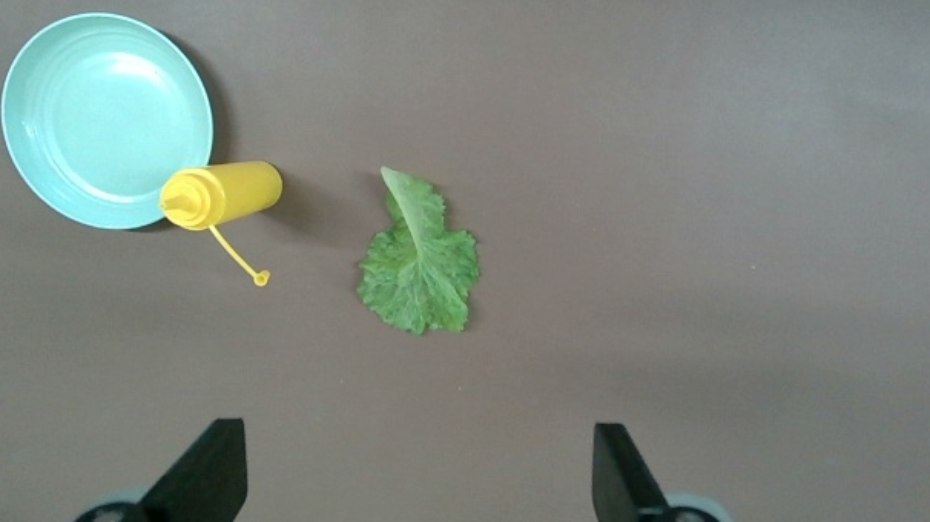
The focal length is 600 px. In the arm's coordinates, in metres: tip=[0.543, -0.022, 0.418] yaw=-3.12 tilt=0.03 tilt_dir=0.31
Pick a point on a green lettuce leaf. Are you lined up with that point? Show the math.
Green lettuce leaf: at (421, 270)
Where the gripper would land: (461, 228)
Offset right in the picture: about -0.039 m
Offset up in the picture: about -0.037 m
Picture right, in the arm's axes = (cos(yaw), sin(yaw)) = (cos(-3.12), sin(-3.12)) = (-1.000, -0.022)
Picture up, in the arm's axes = (-sin(yaw), cos(yaw)) = (0.022, -1.000)
Move = offset right * picture right + offset up * picture up = -0.039 * (-1.000, -0.022) + (-0.037) * (0.022, -1.000) = (0.038, 0.038) m
New position = tip + move = (0.543, -0.022) + (0.038, 0.038) = (0.581, 0.016) m
Length of the move = sqrt(0.038^2 + 0.038^2) = 0.054 m
Lined up (within 0.02 m)? 0.054 >= 0.02, so no
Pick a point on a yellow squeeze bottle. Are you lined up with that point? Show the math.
Yellow squeeze bottle: at (203, 198)
Where the gripper would land: (461, 228)
Offset right in the picture: about -0.184 m
Offset up in the picture: about 0.045 m
Picture right, in the arm's axes = (cos(yaw), sin(yaw)) = (cos(-3.12), sin(-3.12)) = (-1.000, -0.022)
Picture up, in the arm's axes = (-sin(yaw), cos(yaw)) = (0.022, -1.000)
Move = offset right * picture right + offset up * picture up = -0.184 * (-1.000, -0.022) + 0.045 * (0.022, -1.000) = (0.185, -0.041) m
New position = tip + move = (0.543, -0.022) + (0.185, -0.041) = (0.728, -0.063) m
Length of the move = sqrt(0.185^2 + (-0.041)^2) = 0.189 m
Lined up (within 0.02 m)? 0.189 >= 0.02, so no
